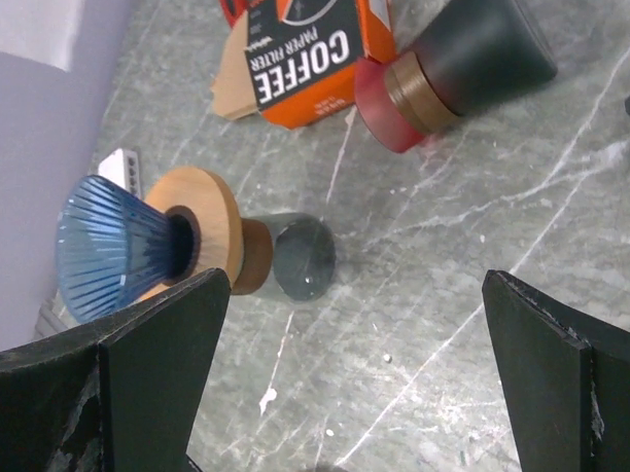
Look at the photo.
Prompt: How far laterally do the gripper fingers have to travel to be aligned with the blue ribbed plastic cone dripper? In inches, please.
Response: left 6 in

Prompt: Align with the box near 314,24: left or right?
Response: left

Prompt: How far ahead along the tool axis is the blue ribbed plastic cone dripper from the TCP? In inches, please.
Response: roughly 3 in

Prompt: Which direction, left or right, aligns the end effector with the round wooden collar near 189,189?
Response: left

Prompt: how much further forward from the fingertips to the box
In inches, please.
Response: roughly 12 in

